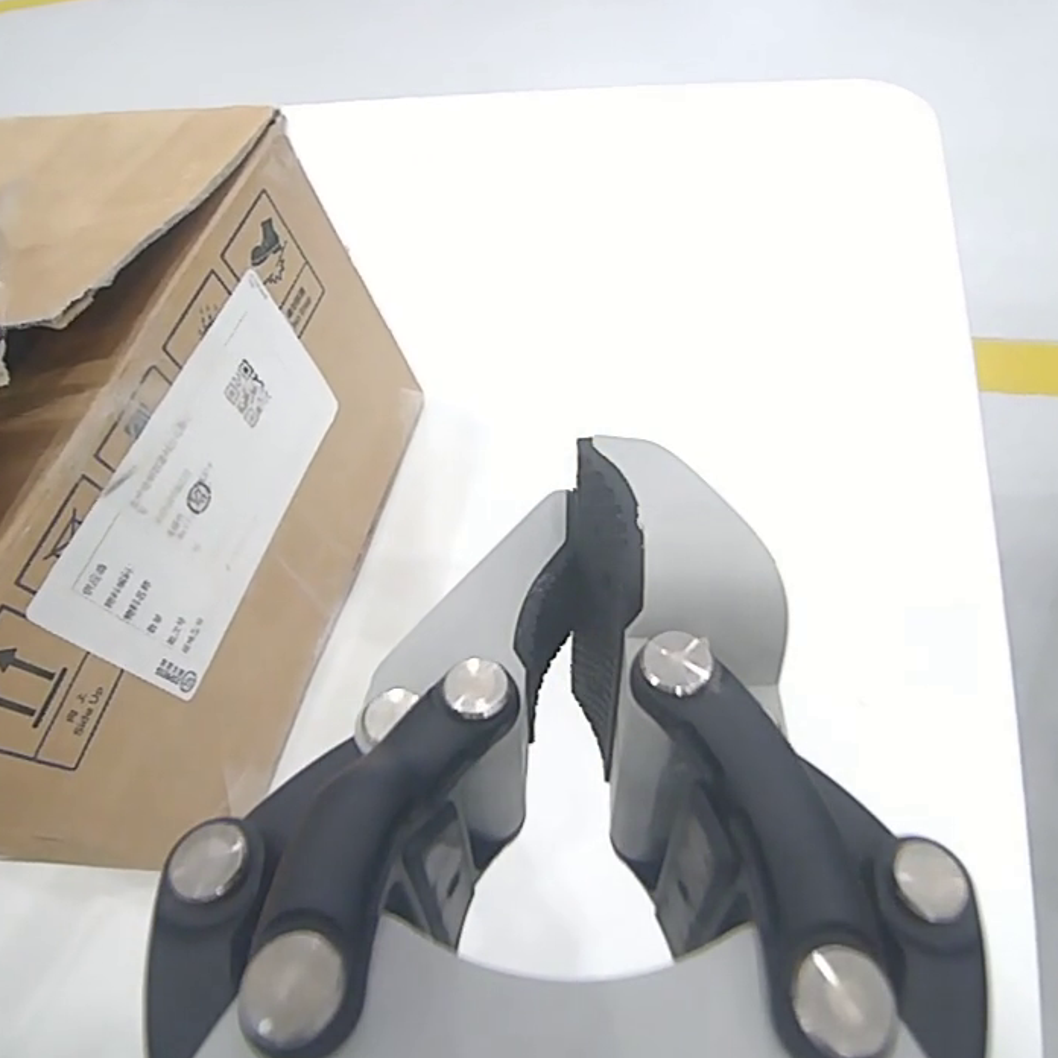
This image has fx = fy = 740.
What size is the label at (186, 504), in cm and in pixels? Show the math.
Real span ≈ 12.9 cm
Edge pixels: (107, 660), (283, 318)
Apparent span = √((283 − 107)² + (660 − 318)²) = 385 px
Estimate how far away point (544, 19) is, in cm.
167.8
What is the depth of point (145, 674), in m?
0.23
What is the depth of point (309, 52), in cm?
174.1
